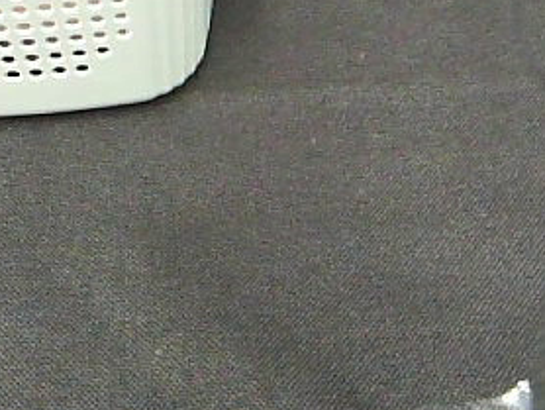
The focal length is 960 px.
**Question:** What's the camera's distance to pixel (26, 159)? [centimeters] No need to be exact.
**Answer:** 45 centimeters

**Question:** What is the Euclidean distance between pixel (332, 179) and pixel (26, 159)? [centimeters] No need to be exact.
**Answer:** 14 centimeters

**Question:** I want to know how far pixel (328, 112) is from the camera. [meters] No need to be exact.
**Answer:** 0.47 meters

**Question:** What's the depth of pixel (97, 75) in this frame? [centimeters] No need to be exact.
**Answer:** 44 centimeters

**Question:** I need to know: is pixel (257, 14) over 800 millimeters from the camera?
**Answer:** Nope

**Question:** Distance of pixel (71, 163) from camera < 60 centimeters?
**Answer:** Yep

